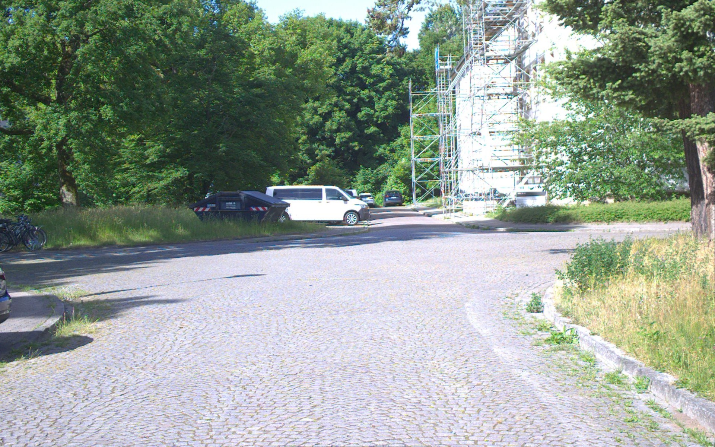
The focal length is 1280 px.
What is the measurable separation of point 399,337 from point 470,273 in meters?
9.45

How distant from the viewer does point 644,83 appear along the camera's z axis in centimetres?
2077

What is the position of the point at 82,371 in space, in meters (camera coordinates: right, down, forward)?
(-2.63, 1.46, 12.35)

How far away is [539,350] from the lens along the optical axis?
12.9m

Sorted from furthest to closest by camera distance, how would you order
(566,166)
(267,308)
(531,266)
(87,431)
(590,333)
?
1. (566,166)
2. (531,266)
3. (267,308)
4. (590,333)
5. (87,431)

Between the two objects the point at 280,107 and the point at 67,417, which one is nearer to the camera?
the point at 67,417

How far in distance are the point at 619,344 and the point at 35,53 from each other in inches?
2045

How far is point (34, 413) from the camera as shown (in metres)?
9.74

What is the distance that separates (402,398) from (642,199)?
4187cm

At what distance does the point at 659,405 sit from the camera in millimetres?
9575

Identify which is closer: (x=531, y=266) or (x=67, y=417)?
(x=67, y=417)

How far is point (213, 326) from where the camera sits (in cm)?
1584

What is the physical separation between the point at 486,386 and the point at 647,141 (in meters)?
38.8

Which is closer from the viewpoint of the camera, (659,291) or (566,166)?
(659,291)

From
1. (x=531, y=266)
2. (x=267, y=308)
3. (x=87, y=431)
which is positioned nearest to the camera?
(x=87, y=431)

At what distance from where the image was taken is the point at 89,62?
6223cm

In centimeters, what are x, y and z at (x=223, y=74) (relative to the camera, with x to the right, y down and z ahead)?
(-795, -869, 7730)

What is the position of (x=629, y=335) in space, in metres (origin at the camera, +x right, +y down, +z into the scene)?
(2.63, 1.11, 12.24)

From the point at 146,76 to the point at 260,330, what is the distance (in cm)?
4880

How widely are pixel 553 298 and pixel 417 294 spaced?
2041 mm

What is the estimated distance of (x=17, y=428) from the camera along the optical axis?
9095 millimetres

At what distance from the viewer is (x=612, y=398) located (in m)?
9.85

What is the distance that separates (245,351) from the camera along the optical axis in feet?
43.6
